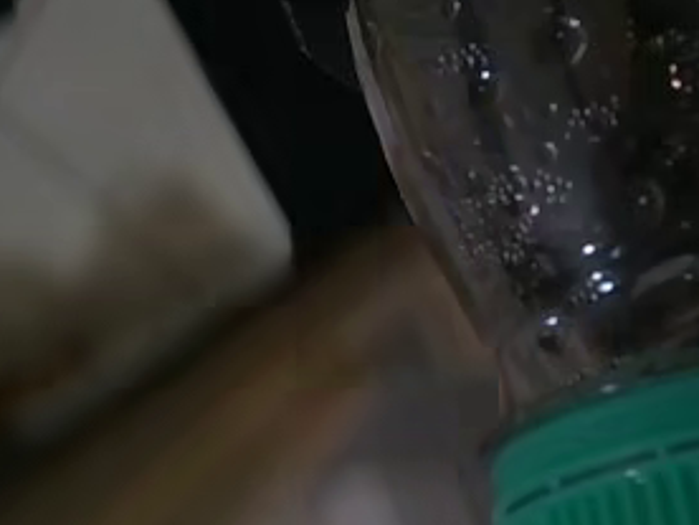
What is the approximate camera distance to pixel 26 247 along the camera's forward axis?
989mm

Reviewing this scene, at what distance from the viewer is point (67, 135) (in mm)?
939

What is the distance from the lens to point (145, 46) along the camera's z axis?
88.3cm

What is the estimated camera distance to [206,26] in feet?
2.787

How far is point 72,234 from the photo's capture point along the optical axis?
96.5 centimetres

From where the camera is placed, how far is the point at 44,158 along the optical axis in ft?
3.133

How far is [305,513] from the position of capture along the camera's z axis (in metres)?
0.434

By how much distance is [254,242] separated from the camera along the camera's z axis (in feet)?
2.934
